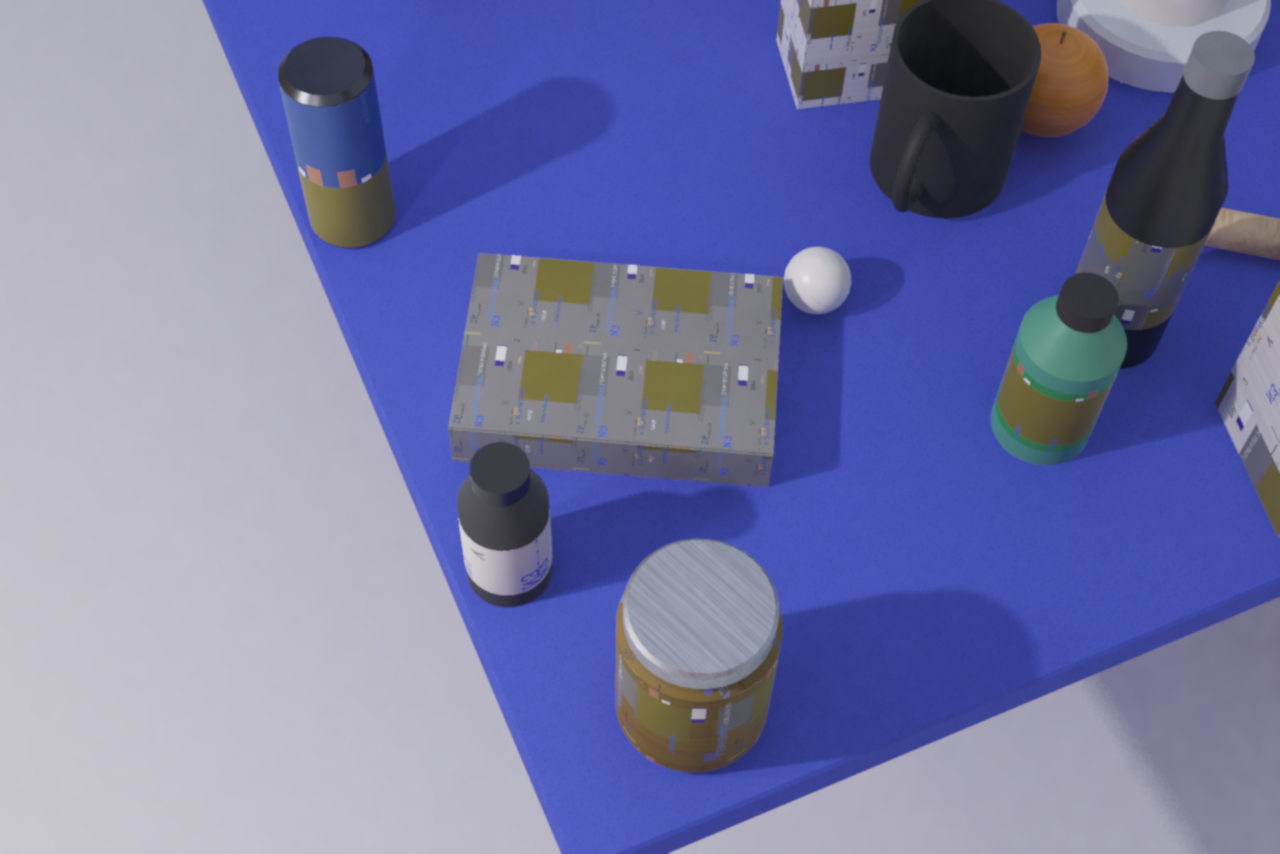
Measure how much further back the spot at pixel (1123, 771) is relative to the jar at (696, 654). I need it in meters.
0.778 meters

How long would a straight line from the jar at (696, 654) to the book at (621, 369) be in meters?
0.231 meters

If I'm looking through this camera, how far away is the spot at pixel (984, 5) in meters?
1.056 meters

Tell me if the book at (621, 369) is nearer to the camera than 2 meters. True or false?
true

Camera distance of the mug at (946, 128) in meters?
1.030 meters

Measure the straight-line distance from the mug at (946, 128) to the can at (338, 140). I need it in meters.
0.353 meters

